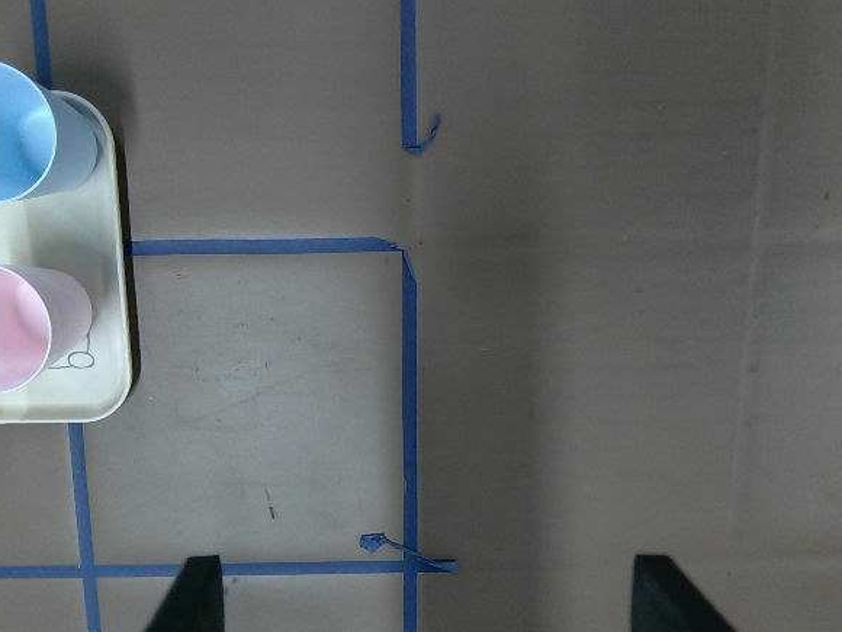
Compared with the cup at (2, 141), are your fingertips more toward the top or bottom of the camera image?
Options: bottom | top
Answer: bottom
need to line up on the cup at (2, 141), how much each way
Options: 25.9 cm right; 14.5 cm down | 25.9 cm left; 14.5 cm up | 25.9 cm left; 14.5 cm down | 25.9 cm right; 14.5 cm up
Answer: 25.9 cm left; 14.5 cm up
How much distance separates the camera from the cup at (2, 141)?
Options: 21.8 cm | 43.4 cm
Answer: 43.4 cm
